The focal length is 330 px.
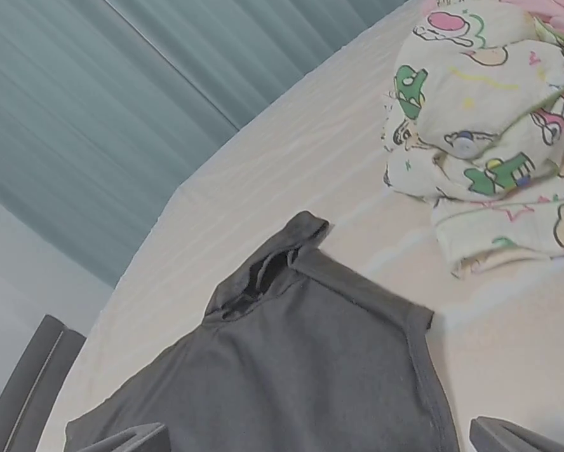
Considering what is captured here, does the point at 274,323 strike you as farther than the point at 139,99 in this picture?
No

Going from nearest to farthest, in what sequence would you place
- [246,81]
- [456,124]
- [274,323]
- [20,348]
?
1. [456,124]
2. [274,323]
3. [246,81]
4. [20,348]

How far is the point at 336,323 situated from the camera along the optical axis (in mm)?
219

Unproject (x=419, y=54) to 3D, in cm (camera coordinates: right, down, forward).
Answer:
(9.6, -12.5, 21.3)

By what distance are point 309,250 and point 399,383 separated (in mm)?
152

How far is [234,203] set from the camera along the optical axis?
61.2cm

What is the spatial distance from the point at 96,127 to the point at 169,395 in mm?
1844

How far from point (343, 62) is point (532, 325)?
88.9 cm

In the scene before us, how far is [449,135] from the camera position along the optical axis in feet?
0.600

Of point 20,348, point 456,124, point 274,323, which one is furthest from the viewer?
point 20,348

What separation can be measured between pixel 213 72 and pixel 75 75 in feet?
2.527

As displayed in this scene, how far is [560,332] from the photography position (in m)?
0.114

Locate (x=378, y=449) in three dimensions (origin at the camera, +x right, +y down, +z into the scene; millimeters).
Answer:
(46, 109, 135)

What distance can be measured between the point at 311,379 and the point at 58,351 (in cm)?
238.2

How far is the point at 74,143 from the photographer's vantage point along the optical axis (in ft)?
5.856

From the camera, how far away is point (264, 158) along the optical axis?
0.699m

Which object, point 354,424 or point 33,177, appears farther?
point 33,177

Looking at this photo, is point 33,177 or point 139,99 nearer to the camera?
point 139,99

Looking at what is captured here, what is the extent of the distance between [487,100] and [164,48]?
5.406 feet

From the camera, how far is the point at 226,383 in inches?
10.10

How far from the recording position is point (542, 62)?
6.39 inches

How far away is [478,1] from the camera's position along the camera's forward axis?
0.655 feet

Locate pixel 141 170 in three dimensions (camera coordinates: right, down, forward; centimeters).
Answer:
(-81.5, -33.0, 186.1)
